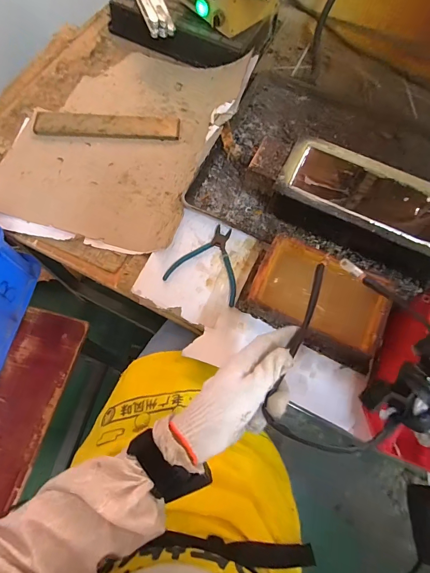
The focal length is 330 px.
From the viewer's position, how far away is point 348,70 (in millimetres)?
808

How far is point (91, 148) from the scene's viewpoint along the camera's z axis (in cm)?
70.3

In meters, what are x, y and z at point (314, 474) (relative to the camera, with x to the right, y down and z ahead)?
(0.420, 0.797, 1.403)

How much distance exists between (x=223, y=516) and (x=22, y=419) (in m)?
0.415

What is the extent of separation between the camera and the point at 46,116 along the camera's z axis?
2.333ft

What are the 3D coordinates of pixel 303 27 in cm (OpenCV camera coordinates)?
(22.8, -66.3, 85.0)

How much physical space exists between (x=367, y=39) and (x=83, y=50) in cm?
69.2

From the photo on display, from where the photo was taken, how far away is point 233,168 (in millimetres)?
665

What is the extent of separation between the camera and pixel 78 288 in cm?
126.3

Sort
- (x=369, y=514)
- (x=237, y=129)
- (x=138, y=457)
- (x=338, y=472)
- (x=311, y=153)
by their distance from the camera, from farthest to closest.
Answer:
(x=338, y=472)
(x=369, y=514)
(x=237, y=129)
(x=311, y=153)
(x=138, y=457)

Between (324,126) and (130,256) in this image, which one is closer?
(130,256)

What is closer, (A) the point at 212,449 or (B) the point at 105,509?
(B) the point at 105,509

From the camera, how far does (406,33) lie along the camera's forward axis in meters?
0.780

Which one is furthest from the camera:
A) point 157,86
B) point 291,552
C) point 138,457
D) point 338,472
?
point 338,472

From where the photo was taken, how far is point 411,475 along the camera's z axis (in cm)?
123.3

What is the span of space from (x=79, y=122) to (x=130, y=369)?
1.736 feet

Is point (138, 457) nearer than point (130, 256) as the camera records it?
Yes

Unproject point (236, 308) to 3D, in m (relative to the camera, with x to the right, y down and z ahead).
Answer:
(0.036, 0.036, 0.560)

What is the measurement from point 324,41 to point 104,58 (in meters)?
0.546

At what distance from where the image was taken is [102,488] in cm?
28.0

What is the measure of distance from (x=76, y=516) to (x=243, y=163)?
22.20 inches

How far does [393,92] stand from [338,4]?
25.6 cm

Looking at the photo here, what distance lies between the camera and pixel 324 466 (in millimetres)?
1410
